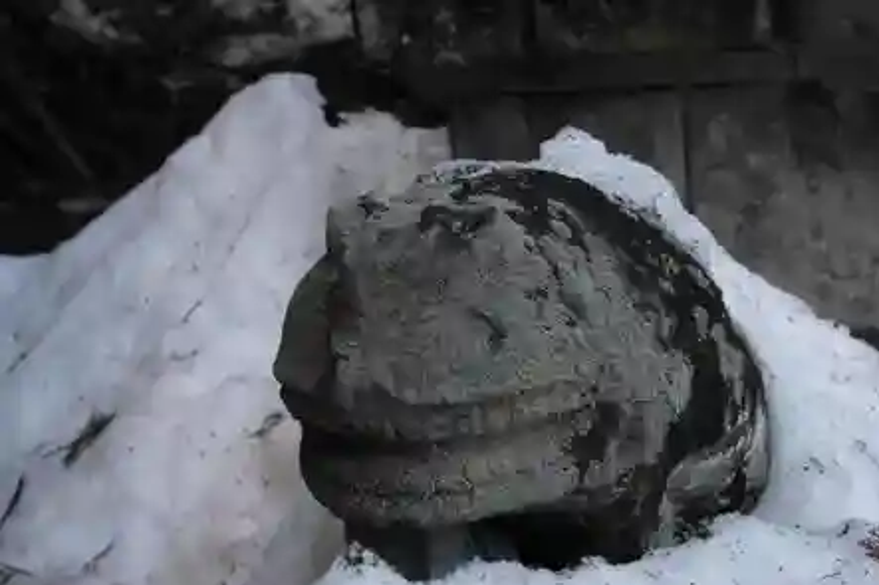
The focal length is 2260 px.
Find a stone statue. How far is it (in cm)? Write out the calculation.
Pixel: (516, 377)
Edges: (286, 330), (766, 429)
Apparent size = √((766 - 286)² + (429 - 330)²) = 490 px
True size ≈ 48.0 cm
Depth = focal length · true size / apparent size = 2260 · 48.0 / 490 = 221.4 cm
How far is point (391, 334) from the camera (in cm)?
215.4
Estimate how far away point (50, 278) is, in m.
3.036
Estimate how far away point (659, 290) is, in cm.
233.4
